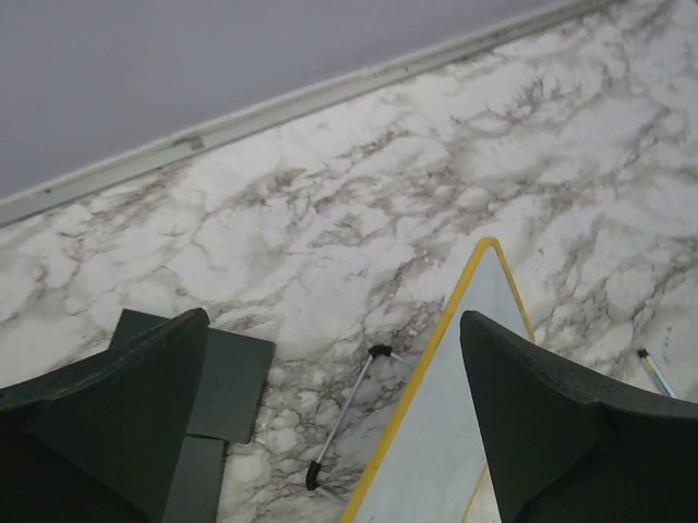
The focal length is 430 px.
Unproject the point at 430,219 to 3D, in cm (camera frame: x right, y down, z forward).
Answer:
(9.2, -5.6, 51.0)

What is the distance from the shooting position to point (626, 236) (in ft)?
1.695

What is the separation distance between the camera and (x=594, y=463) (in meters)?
0.068

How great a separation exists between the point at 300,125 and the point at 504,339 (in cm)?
48.5

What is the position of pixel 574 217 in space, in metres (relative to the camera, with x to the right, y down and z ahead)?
(0.272, -0.061, 0.521)

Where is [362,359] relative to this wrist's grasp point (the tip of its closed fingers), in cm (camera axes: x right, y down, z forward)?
(1.7, 7.9, 30.5)

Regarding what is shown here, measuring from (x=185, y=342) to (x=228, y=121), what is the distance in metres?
0.473

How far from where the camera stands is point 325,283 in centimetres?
47.7

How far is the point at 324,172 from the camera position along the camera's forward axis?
1.710ft

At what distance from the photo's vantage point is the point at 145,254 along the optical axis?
476 millimetres

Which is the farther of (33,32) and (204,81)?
(204,81)

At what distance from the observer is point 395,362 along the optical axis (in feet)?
1.492

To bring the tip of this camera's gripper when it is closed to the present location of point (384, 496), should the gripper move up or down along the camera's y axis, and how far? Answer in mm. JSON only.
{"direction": "down", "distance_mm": 126}

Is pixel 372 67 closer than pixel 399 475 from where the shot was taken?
No

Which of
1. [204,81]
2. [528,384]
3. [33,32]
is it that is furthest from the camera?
[204,81]

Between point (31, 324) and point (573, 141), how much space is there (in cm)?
67.7

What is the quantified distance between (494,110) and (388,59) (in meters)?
0.160

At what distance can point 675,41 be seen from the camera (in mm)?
622

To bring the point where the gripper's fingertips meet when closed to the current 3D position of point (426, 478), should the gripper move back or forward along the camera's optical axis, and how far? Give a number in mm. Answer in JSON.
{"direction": "forward", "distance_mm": 163}

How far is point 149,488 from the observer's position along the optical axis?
0.351 ft

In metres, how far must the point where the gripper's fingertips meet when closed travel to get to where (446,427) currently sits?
0.213

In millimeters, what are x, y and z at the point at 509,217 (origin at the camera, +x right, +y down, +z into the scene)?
(190, -60, 516)

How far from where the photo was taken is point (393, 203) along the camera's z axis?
0.513 m

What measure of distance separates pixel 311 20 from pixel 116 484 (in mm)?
501

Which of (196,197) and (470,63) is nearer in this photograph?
(196,197)

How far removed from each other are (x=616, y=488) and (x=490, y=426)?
57mm

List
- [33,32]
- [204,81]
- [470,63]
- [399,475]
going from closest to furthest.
[399,475], [33,32], [204,81], [470,63]
